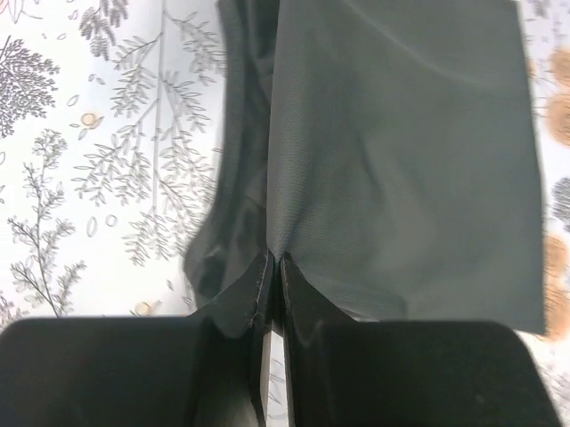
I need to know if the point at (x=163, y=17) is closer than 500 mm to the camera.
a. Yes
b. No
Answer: a
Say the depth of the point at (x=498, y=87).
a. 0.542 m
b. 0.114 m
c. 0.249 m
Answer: c
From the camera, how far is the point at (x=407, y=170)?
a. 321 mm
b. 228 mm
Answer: b
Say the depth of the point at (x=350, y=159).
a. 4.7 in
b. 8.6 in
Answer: b
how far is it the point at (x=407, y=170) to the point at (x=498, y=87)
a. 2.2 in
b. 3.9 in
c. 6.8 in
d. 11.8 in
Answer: b
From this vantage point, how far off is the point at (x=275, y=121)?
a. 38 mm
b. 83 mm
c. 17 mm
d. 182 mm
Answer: d
